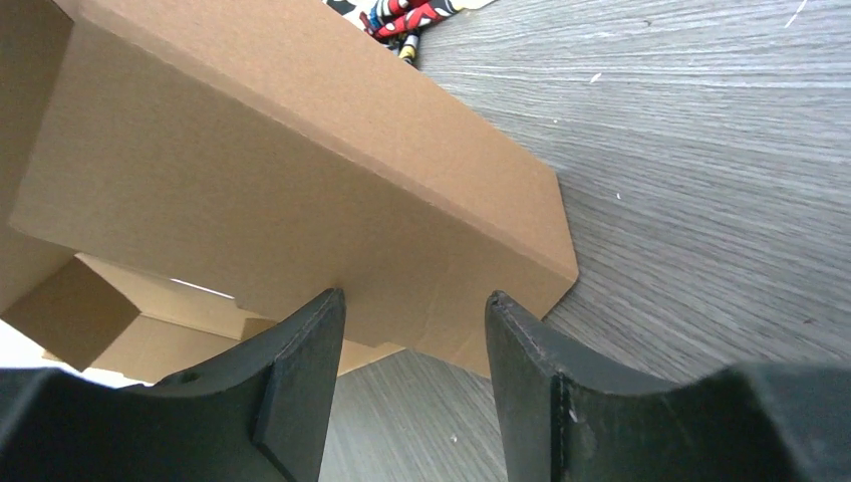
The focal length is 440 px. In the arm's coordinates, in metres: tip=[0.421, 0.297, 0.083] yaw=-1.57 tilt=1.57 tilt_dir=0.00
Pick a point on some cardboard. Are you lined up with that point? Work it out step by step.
Cardboard: at (238, 173)
Going straight down, the gripper lands at: (411, 299)
Offset right in the image ≈ 0.009 m (measured in the arm's xy plane; from this camera angle, the point appears left of the landing spot)
Offset up in the image ≈ 0.006 m
Image right, in the arm's axes = (cos(yaw), sin(yaw)) = (cos(-1.57), sin(-1.57)) = (0.001, -1.000)
Image up, in the arm's axes = (-sin(yaw), cos(yaw)) = (1.000, 0.001)
Move = offset right * image right + offset up * image up = 0.009 * (0.001, -1.000) + 0.006 * (1.000, 0.001) = (0.006, -0.009) m
Target = tip + move = (0.421, 0.297) + (0.006, -0.009) = (0.427, 0.288) m
Length of the move = sqrt(0.006^2 + (-0.009)^2) = 0.011 m
Lined up (within 0.02 m)? 0.011 < 0.02, so yes
